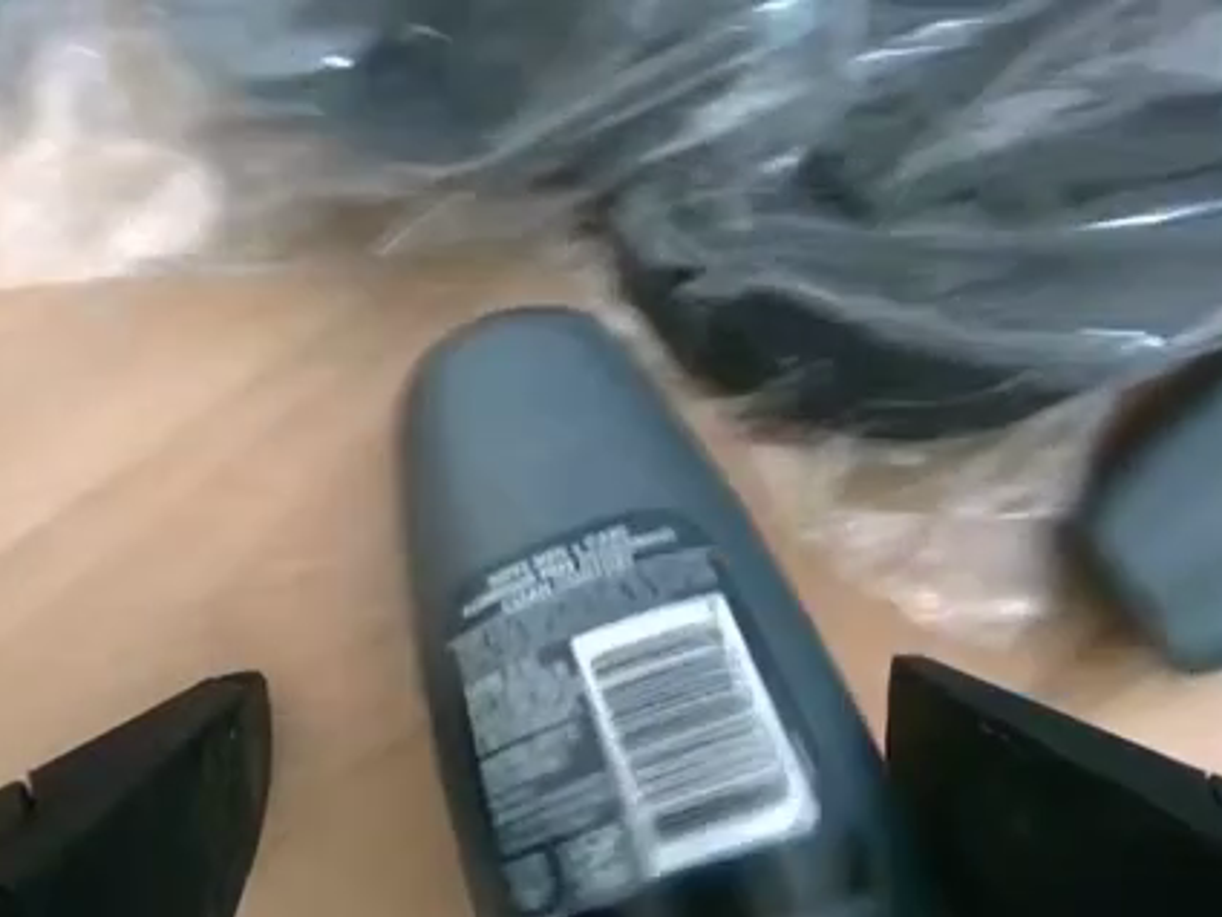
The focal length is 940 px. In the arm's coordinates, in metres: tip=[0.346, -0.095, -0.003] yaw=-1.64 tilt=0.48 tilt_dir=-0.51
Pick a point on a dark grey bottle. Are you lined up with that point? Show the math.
Dark grey bottle: pixel (606, 679)
Spot straight below the gripper: (569, 693)
Gap right in the image ≈ -0.004 m
Gap up in the image ≈ 0.004 m
Image right, in the arm's axes = (cos(yaw), sin(yaw)) = (cos(-1.64), sin(-1.64)) = (-0.069, -0.998)
Image up, in the arm's axes = (-sin(yaw), cos(yaw)) = (0.998, -0.069)
Move = gap right × image right + gap up × image up = -0.004 × (-0.069, -0.998) + 0.004 × (0.998, -0.069) = (0.004, 0.004) m
New position = tip + move = (0.346, -0.095) + (0.004, 0.004) = (0.350, -0.091) m
Length of the move = √(0.004² + 0.004²) = 0.006 m
Lined up (within 0.02 m)? 0.006 < 0.02, so yes
